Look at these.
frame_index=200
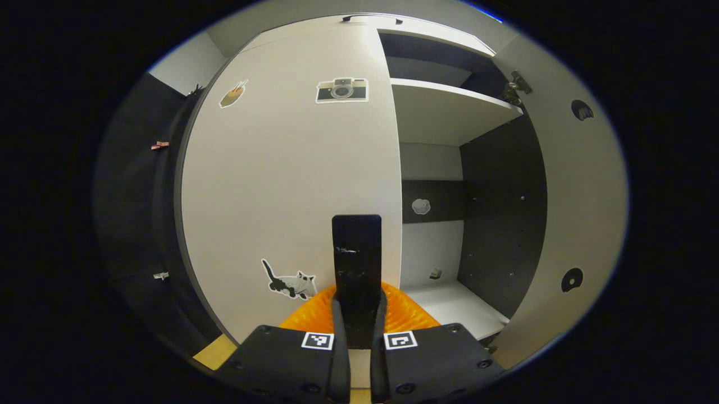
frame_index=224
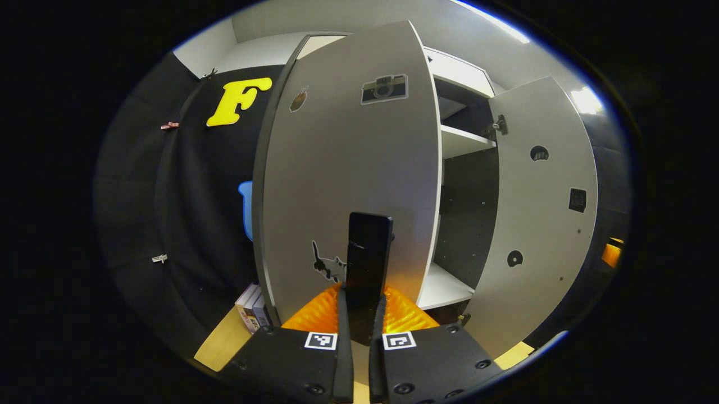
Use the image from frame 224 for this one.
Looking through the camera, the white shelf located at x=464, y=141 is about 360 millimetres away.
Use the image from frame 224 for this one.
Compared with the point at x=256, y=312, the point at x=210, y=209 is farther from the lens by 171 millimetres.
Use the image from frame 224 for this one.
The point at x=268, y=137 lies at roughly 243 millimetres from the camera.
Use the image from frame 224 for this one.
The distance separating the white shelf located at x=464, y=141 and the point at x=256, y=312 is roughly 784 millimetres.
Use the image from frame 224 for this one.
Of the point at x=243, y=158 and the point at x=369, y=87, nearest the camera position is the point at x=369, y=87.
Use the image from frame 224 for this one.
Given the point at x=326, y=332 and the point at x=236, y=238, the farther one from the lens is the point at x=236, y=238.
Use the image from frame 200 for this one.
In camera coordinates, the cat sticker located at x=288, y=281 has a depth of 145 millimetres.
